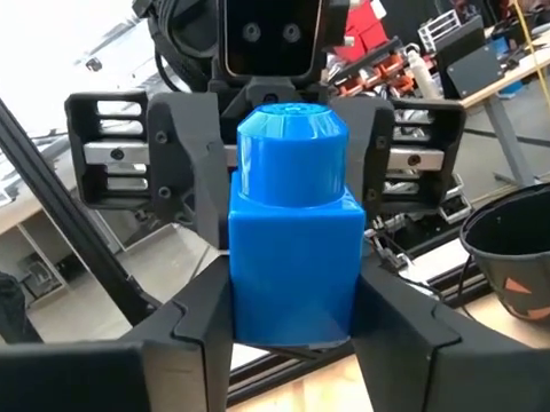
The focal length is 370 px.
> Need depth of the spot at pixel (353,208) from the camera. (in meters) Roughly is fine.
Roughly 0.08 m.
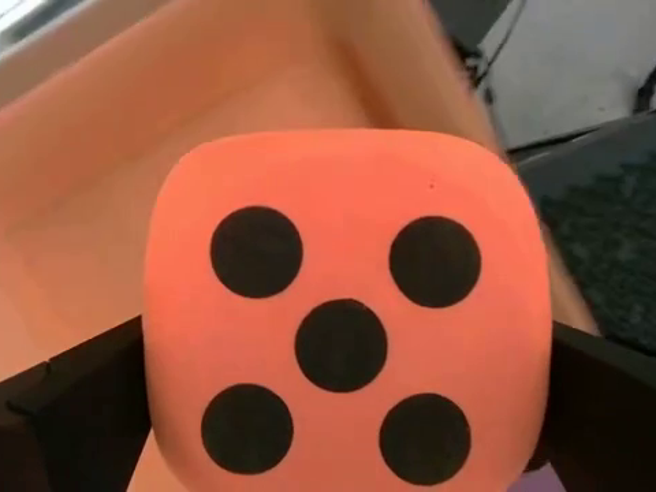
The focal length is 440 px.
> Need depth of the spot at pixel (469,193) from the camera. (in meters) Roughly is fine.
Roughly 0.08 m.
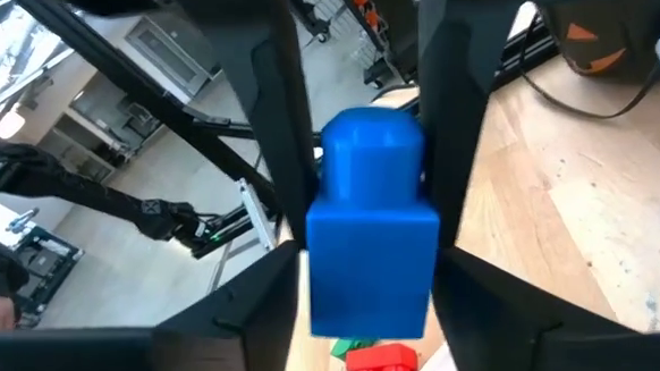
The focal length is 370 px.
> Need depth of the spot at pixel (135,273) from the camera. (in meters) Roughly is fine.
Roughly 3.57 m.
